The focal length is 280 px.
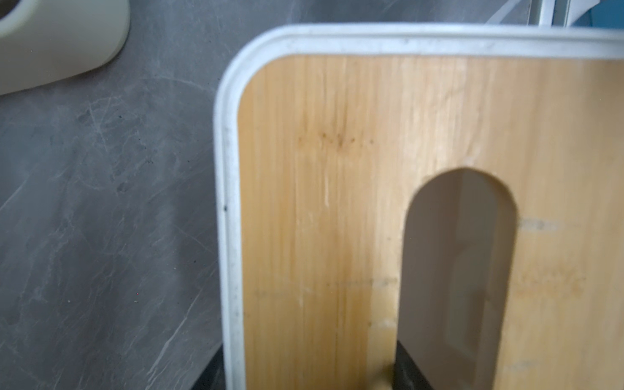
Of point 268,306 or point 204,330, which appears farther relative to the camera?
point 204,330

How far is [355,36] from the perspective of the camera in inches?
2.55

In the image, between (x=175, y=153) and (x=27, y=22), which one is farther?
(x=175, y=153)

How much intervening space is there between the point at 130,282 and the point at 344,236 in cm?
21.3

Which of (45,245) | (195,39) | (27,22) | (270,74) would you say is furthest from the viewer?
(45,245)

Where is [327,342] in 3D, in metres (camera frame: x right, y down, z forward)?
(0.004, 0.037, 0.075)

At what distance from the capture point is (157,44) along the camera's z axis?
0.19m

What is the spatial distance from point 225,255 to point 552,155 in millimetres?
86

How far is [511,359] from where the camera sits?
0.268ft

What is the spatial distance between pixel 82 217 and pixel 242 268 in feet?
0.68

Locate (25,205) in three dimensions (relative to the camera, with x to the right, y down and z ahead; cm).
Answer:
(-21.0, 0.7, 20.8)

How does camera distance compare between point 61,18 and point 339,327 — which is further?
point 61,18

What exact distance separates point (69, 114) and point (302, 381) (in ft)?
0.75

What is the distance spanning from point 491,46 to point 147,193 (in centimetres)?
21.6

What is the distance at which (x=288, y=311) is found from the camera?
0.07m

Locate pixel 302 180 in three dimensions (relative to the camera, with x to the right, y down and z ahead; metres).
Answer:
(-0.002, -0.003, 0.068)

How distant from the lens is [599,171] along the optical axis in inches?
2.87

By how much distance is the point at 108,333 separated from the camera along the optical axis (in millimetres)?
223

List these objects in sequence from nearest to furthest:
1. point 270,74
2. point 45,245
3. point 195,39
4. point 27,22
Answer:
point 270,74, point 27,22, point 195,39, point 45,245

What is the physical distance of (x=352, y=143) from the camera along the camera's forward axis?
68mm

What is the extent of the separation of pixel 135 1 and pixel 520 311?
0.838 ft

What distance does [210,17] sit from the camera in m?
0.19

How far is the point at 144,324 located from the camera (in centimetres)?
22.2
